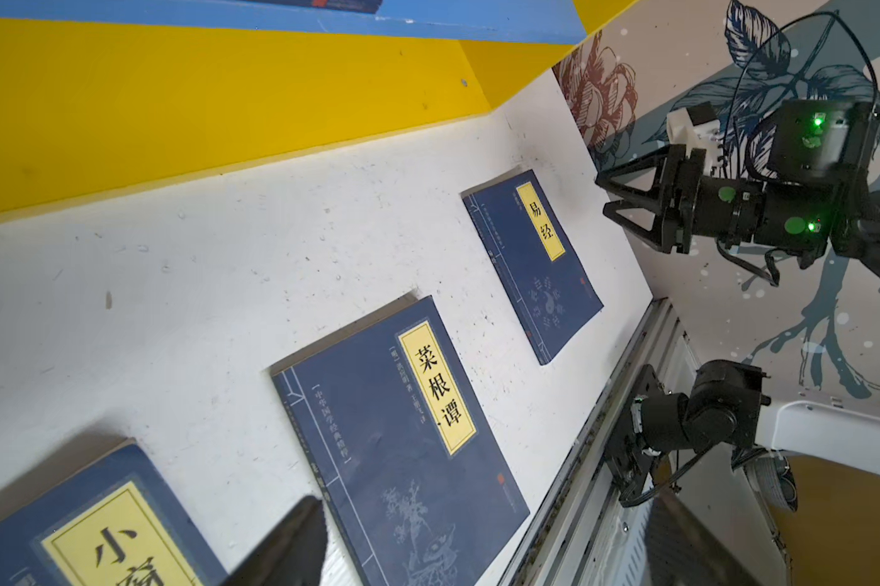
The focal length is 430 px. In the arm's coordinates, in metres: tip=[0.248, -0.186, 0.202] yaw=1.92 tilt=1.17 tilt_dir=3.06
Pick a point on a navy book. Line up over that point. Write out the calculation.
Navy book: at (422, 495)
Going straight down, the gripper lands at: (208, 525)
Gap right in the image ~ 0.124 m
Gap up in the image ~ 0.017 m
Image right, in the arm's axes = (cos(yaw), sin(yaw)) = (cos(1.92), sin(1.92)) = (-0.342, 0.940)
Image up, in the arm's axes = (-sin(yaw), cos(yaw)) = (-0.940, -0.342)
Move = gap right * image right + gap up * image up = 0.124 * (-0.342, 0.940) + 0.017 * (-0.940, -0.342) = (-0.058, 0.111) m
New position = tip + move = (0.248, -0.186) + (-0.058, 0.111) = (0.190, -0.075) m
Length of the move = sqrt((-0.058)**2 + 0.111**2) = 0.125 m
Lined up already (within 0.02 m)? 0.125 >= 0.02, so no
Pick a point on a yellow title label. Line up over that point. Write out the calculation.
Yellow title label: at (544, 227)
Going straight down, the gripper lands at: (208, 525)
Gap right in the image ~ 0.271 m
Gap up in the image ~ 0.291 m
Image right, in the arm's axes = (cos(yaw), sin(yaw)) = (cos(1.92), sin(1.92)) = (-0.342, 0.940)
Image up, in the arm's axes = (-sin(yaw), cos(yaw)) = (-0.940, -0.342)
Move = gap right * image right + gap up * image up = 0.271 * (-0.342, 0.940) + 0.291 * (-0.940, -0.342) = (-0.366, 0.155) m
New position = tip + move = (0.248, -0.186) + (-0.366, 0.155) = (-0.118, -0.031) m
Length of the move = sqrt((-0.366)**2 + 0.155**2) = 0.397 m
Lined up already (within 0.02 m)? 0.397 >= 0.02, so no
